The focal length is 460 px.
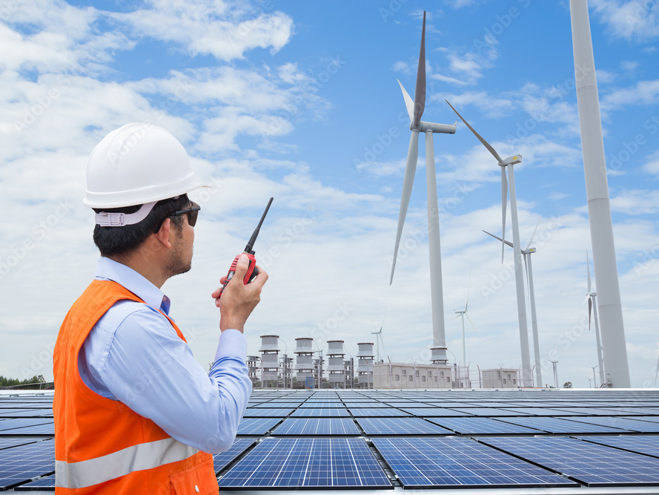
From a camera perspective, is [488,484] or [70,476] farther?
[488,484]

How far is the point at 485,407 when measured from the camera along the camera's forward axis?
1022 centimetres

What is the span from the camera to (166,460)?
2188 millimetres

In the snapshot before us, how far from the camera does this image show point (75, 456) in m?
2.13

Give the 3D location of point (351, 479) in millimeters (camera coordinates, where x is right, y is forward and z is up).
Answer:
(181, 3728, -1860)

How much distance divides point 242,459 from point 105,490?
2.49 m

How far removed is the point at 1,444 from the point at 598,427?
793cm

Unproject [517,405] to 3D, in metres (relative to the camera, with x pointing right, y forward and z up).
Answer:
(4.43, 10.80, -3.73)

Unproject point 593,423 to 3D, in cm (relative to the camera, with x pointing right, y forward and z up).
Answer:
(421, 726, -280)

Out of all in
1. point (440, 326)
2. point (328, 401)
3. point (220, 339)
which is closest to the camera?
point (220, 339)

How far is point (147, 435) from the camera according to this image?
2.16 metres

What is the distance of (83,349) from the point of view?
2187 mm

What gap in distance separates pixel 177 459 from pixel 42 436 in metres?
5.04

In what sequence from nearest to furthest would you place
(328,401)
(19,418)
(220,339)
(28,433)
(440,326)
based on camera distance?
(220,339)
(28,433)
(19,418)
(328,401)
(440,326)

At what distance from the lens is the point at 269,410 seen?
9.01 m

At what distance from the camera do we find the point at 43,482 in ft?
12.3

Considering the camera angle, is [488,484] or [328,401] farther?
[328,401]

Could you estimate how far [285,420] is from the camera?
732 cm

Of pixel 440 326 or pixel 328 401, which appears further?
pixel 440 326

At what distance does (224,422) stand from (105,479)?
57 cm

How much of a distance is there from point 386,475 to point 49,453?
3.57 metres

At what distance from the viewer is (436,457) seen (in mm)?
4520

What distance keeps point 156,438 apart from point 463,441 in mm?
4293
